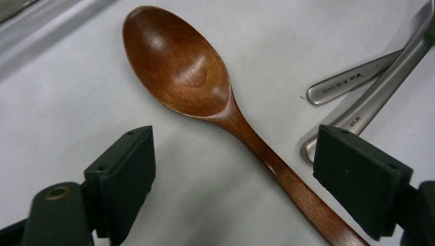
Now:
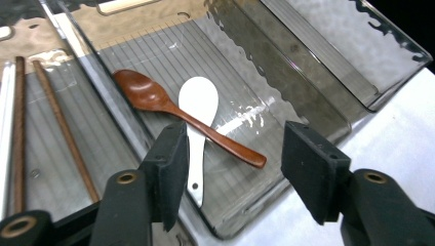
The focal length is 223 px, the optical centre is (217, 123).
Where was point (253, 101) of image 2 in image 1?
out of view
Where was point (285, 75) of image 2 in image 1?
out of view
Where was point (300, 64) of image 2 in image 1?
out of view
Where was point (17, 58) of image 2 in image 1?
out of view
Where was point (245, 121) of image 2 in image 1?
out of view
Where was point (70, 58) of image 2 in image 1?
out of view
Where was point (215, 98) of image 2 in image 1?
out of view
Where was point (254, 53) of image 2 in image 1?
out of view
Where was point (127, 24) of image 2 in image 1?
out of view
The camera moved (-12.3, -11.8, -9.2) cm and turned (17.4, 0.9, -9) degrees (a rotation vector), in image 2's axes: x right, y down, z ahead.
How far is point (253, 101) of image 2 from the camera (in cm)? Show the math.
In image 1: out of view, so can't triangulate
Depth ≈ 27.8 cm
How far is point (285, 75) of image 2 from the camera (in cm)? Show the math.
In image 1: out of view, so can't triangulate
Depth ≈ 23.0 cm
